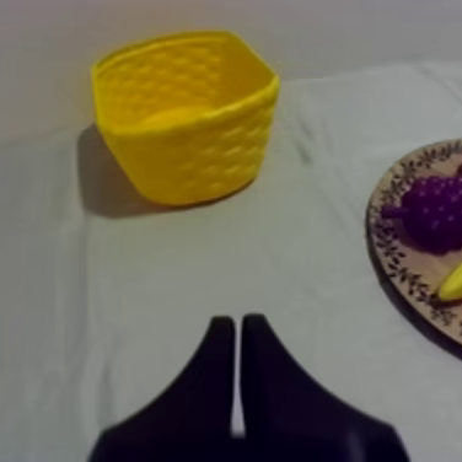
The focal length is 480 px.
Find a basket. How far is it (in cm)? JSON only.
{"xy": [186, 87], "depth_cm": 63.9}
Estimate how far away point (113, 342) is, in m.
0.399
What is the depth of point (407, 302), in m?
0.393
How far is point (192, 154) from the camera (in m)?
0.455
